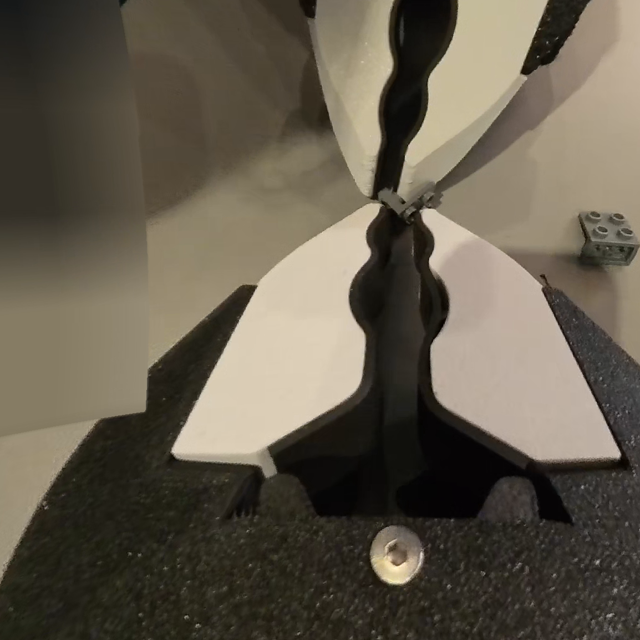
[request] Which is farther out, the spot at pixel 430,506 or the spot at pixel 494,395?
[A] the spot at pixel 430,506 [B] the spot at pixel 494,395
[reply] [A] the spot at pixel 430,506
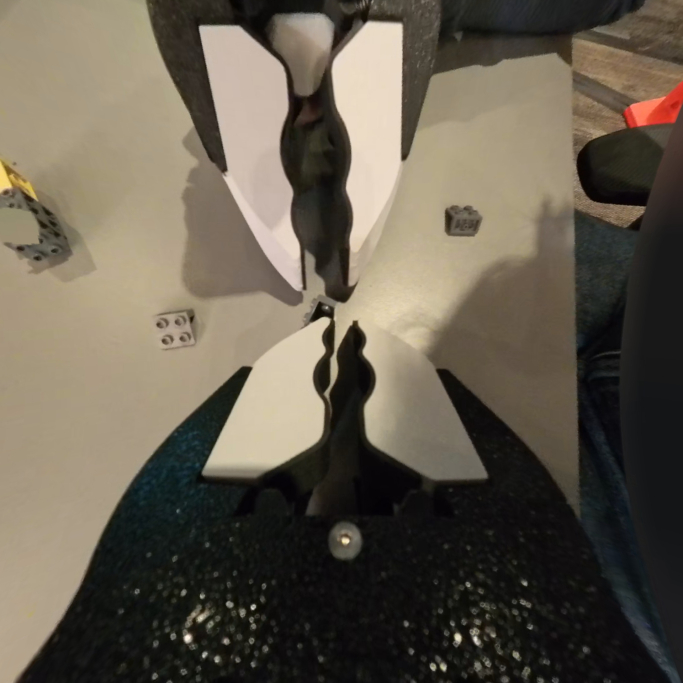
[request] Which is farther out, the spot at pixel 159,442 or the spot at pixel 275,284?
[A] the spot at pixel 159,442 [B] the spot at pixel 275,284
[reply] [B] the spot at pixel 275,284
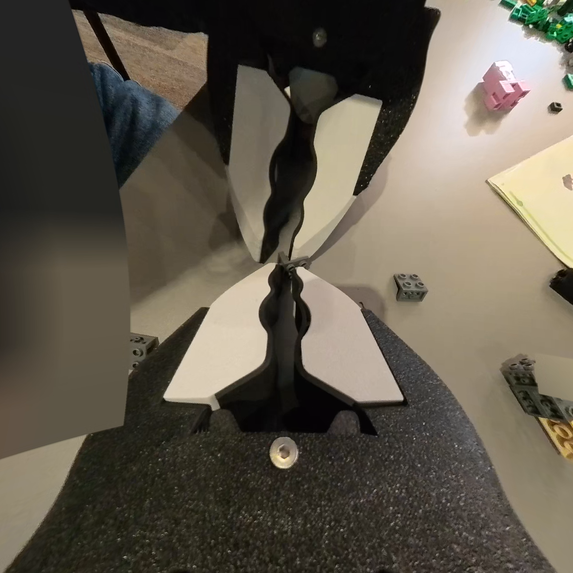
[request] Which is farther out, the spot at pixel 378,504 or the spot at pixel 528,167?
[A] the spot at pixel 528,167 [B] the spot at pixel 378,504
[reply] [A] the spot at pixel 528,167
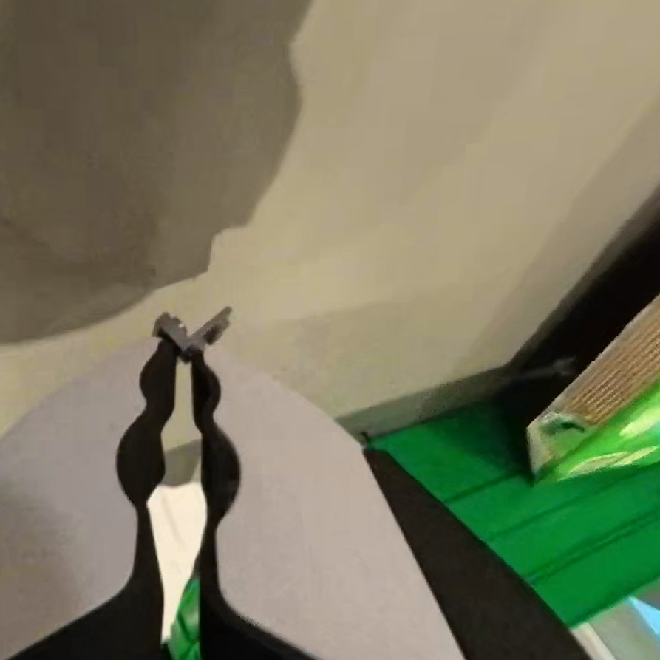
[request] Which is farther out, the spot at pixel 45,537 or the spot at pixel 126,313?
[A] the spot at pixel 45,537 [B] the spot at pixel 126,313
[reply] [B] the spot at pixel 126,313
